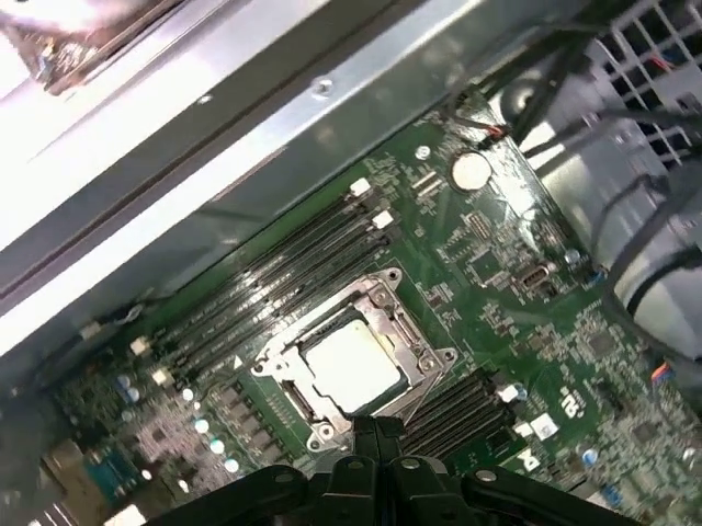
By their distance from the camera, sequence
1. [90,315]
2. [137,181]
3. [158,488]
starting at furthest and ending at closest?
[158,488] → [90,315] → [137,181]

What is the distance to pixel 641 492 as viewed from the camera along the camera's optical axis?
0.838 feet

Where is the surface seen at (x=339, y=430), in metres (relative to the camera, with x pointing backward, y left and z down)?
(-0.252, 0.006, 0.093)

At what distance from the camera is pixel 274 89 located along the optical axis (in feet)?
0.31

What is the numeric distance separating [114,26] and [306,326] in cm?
21.4

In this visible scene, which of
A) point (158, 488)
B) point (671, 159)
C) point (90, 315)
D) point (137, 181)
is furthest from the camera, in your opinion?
point (158, 488)

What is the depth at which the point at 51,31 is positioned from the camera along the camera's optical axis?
25.7 centimetres

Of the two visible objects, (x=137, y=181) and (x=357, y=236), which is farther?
(x=357, y=236)

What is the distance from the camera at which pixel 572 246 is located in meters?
0.24

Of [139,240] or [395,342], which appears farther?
[395,342]

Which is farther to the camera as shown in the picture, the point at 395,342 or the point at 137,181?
the point at 395,342

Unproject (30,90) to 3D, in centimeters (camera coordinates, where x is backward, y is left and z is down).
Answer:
(-26.8, 19.9, -11.2)

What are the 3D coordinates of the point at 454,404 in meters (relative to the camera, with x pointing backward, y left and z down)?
(-0.254, -0.062, 0.079)

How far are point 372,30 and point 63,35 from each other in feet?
0.84

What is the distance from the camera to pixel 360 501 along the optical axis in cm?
9.2

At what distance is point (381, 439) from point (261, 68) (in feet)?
0.36

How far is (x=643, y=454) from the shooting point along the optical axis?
254mm

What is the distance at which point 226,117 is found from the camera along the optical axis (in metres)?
0.09

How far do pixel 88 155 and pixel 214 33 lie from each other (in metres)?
0.11

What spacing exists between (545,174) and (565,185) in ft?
0.04

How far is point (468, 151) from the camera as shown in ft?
0.78

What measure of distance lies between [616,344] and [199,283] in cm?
24.5

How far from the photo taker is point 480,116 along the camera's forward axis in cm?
24.1
